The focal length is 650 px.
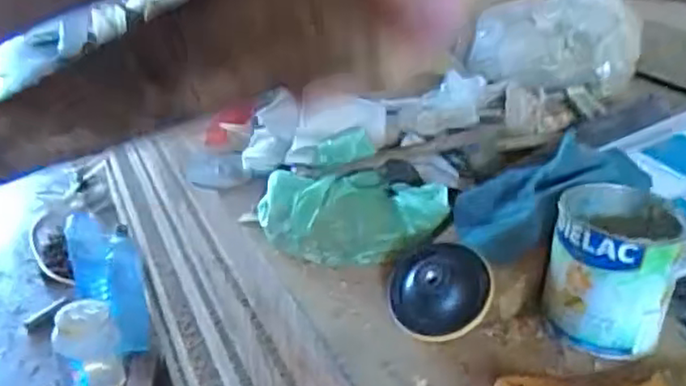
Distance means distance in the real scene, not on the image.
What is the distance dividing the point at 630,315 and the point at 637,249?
0.06 meters

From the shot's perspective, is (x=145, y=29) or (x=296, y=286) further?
(x=296, y=286)

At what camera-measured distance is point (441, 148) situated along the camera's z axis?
2.571 ft

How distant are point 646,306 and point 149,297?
1135 mm

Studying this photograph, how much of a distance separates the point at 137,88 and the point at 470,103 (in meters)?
0.70

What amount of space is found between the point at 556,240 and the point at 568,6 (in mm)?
538

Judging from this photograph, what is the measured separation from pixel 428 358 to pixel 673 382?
181 mm

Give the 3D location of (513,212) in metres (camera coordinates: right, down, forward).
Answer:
(0.158, 0.018, 0.603)

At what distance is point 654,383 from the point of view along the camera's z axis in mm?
477

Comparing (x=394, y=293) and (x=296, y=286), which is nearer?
(x=394, y=293)

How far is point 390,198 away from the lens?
26.67 inches

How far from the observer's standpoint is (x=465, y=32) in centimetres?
97.7

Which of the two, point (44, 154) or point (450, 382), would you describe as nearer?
point (44, 154)

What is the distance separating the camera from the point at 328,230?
0.66 metres

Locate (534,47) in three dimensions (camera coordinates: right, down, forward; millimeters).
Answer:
(279, -211, 942)

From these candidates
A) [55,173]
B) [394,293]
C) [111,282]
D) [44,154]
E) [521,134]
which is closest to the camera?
[44,154]

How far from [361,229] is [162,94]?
0.46 m

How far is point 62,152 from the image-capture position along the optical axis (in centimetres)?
24.7

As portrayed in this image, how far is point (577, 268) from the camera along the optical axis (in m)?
0.50

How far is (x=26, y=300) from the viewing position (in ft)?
5.48

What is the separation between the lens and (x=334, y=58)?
205mm

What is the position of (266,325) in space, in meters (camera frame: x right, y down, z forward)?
(-0.086, 0.149, 0.731)

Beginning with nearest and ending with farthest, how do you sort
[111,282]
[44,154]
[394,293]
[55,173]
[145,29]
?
[145,29] → [44,154] → [394,293] → [111,282] → [55,173]
